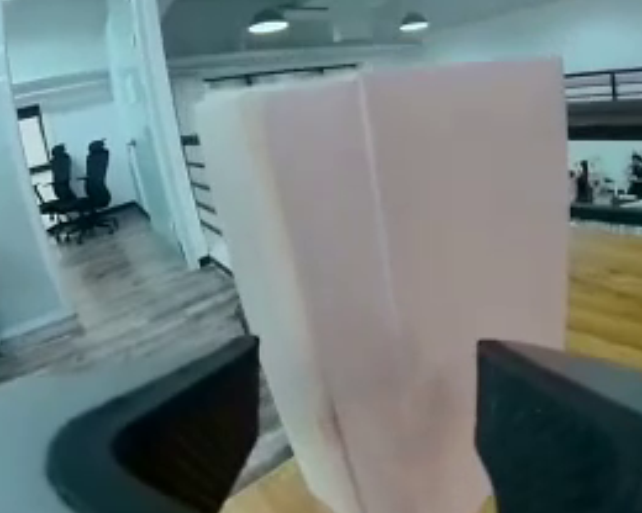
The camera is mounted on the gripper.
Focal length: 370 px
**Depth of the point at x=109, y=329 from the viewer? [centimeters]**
223.1 cm

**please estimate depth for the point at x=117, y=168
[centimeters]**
505.2 cm

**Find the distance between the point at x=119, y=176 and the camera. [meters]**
5.105 m

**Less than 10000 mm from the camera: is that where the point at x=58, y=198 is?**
Yes

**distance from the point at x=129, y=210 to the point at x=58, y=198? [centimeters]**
101.1 cm

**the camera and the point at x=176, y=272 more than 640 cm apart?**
No

